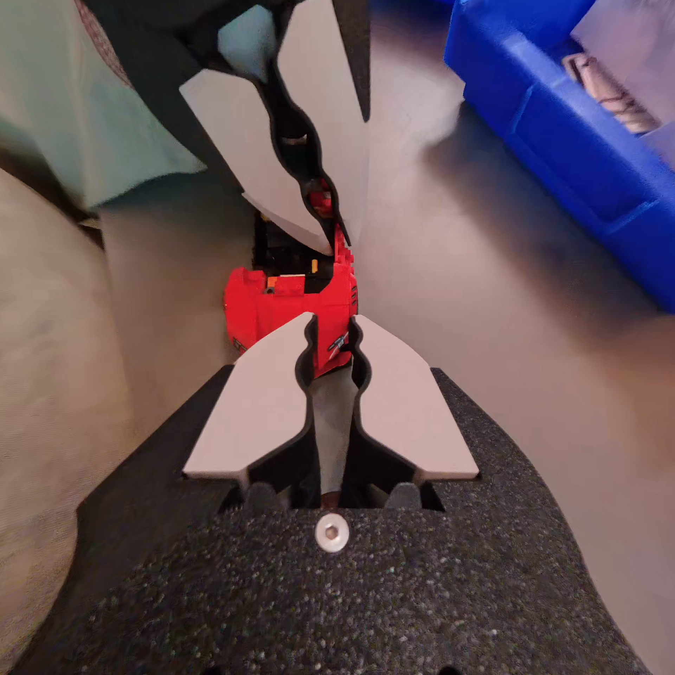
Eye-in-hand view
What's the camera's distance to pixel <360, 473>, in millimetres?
76 millimetres.

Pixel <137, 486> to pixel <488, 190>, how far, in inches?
8.8 inches.

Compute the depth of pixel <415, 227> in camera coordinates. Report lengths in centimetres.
18.0 centimetres.

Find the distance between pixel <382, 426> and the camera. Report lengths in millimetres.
75 millimetres.

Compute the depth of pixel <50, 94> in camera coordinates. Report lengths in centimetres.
15.1 centimetres.

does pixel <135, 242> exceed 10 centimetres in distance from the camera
Yes.

